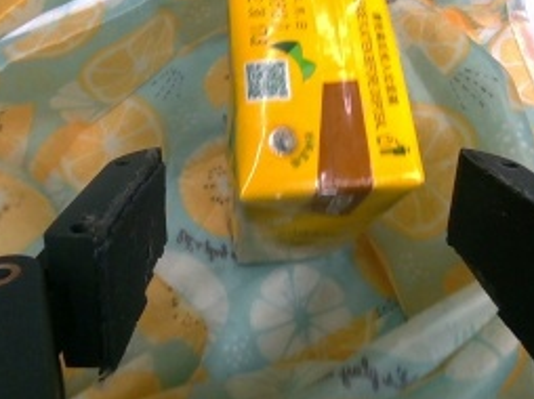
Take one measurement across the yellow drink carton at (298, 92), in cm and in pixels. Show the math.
Real span ≈ 3.9 cm
Endpoints: (235, 95), (405, 88)
Span in pixels = √((405 - 235)² + (95 - 88)²) = 170 px
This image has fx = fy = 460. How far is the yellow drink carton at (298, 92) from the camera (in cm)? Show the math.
Depth = focal length × real span / span in pixels = 460 × 3.9 / 170 = 10.6 cm
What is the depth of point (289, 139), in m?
0.098
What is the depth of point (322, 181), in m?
0.096
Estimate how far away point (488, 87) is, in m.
0.149
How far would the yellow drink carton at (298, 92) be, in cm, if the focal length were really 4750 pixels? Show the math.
Depth = focal length × real span / span in pixels = 4750 × 3.9 / 170 = 109.0 cm
